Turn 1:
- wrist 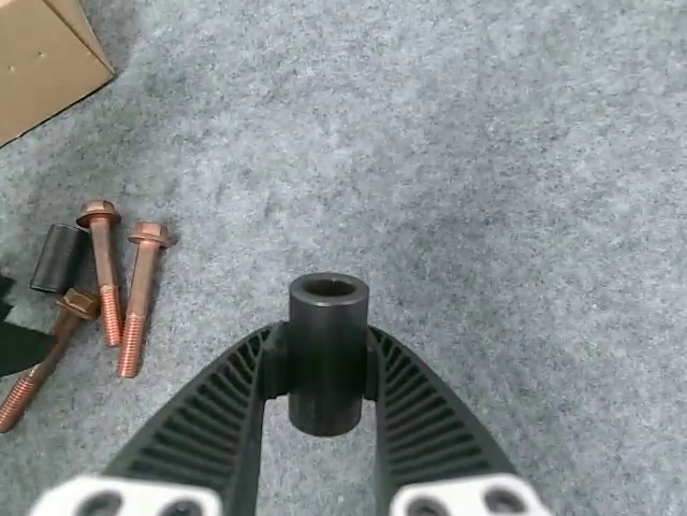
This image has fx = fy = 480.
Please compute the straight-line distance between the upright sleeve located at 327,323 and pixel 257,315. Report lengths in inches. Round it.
approximately 5 in
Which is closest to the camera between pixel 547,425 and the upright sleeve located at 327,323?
the upright sleeve located at 327,323
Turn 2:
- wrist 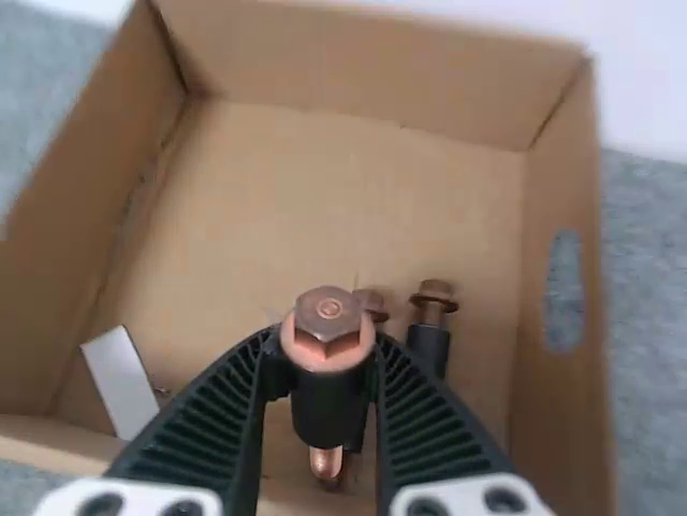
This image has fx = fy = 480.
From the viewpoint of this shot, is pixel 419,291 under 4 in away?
no
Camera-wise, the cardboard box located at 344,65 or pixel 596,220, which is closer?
pixel 596,220
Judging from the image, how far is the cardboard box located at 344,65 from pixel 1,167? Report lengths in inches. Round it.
approximately 7 in
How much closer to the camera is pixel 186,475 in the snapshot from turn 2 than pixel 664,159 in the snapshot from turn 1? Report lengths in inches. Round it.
6 in
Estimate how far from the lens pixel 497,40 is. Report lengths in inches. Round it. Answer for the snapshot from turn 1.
approximately 10 in
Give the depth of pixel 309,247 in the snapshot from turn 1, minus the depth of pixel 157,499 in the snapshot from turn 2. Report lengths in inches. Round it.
7 in
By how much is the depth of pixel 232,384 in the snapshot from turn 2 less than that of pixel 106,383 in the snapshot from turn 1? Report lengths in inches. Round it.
5 in
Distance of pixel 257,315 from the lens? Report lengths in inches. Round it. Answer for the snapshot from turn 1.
approximately 9 in
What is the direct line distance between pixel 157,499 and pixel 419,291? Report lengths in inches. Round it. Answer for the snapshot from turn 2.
approximately 6 in
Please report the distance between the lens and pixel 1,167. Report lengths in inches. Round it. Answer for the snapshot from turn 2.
approximately 10 in
